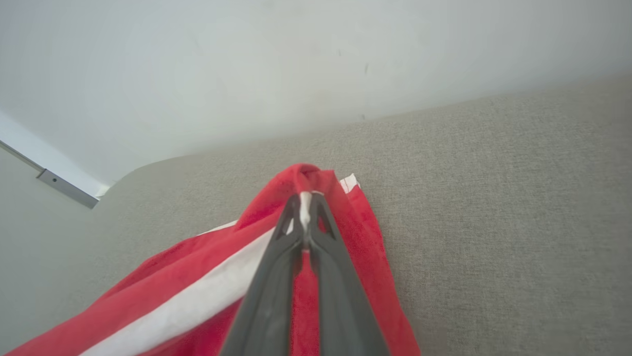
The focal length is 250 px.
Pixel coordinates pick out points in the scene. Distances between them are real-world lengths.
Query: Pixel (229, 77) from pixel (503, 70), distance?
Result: About 17.7 in
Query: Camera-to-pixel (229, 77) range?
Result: About 18.9 in
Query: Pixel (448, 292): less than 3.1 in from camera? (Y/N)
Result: N
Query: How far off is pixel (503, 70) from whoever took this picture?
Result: About 14.5 in
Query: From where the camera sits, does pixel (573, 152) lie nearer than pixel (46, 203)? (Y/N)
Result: Y
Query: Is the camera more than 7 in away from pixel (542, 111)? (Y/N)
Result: Y
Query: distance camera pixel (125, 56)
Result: About 19.5 in
